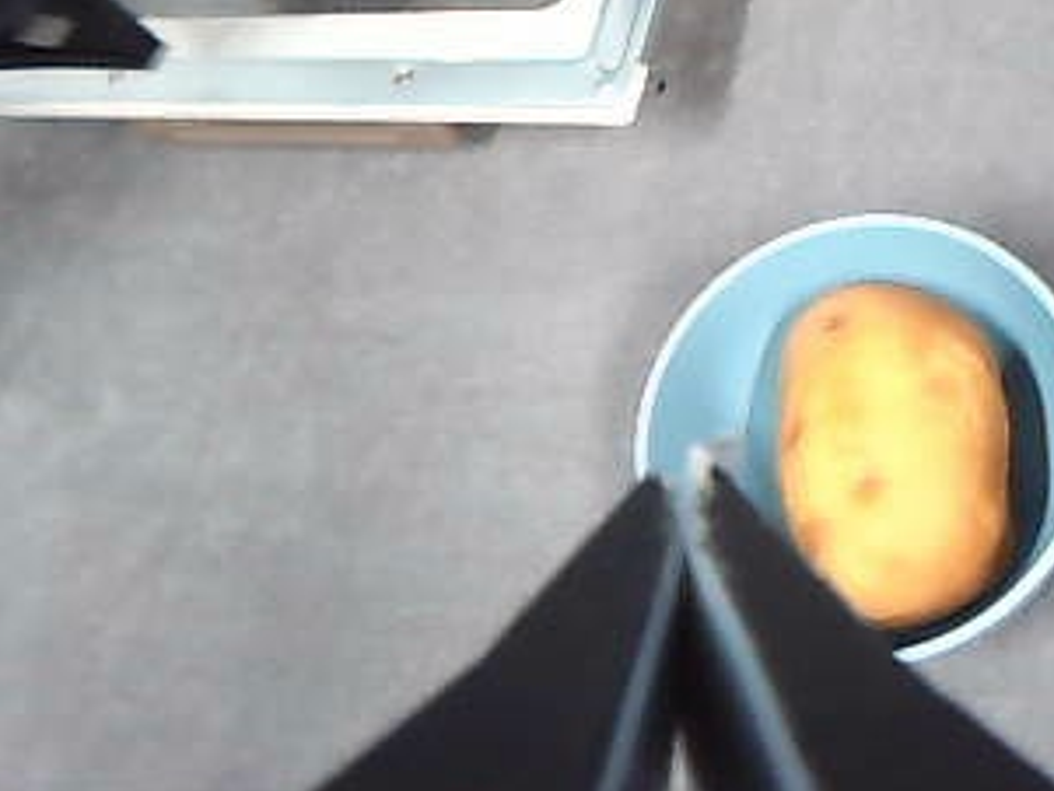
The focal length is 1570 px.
### What does the potato measure across?
Options: 4.1 inches | 7.2 inches | 2.3 inches
2.3 inches

### Calculate the distance from the potato @ column 891, row 400 to the blue bowl @ column 712, row 386.
Options: 3.9 inches | 1.8 inches | 5.6 inches | 2.7 inches
2.7 inches

### Need to know how long the potato is before moving on.
Options: 0.6 inches | 1.9 inches | 3.4 inches | 1.0 inches
3.4 inches

### Compute the depth of the blue bowl in camera coordinates.
Options: 93.3 inches | 17.7 inches | 53.7 inches | 30.9 inches
17.7 inches

### Estimate how far from the lens the potato is.
Options: 10.7 inches | 15.7 inches
15.7 inches

